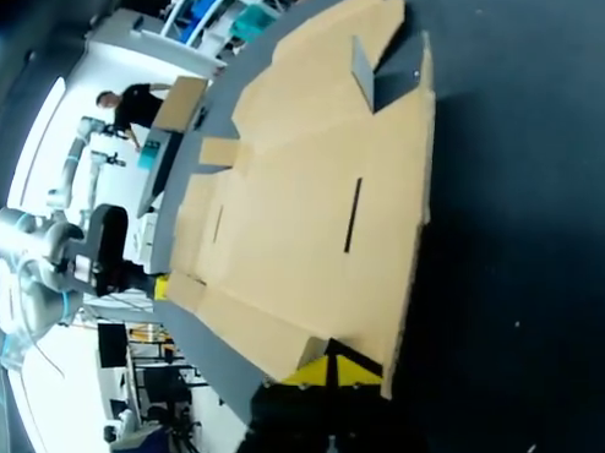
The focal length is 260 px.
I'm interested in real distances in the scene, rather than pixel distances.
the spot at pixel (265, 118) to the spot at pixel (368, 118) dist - 15.2 centimeters
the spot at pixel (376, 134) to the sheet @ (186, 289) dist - 24.9 centimeters
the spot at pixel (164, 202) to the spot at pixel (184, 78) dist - 99.4 centimeters
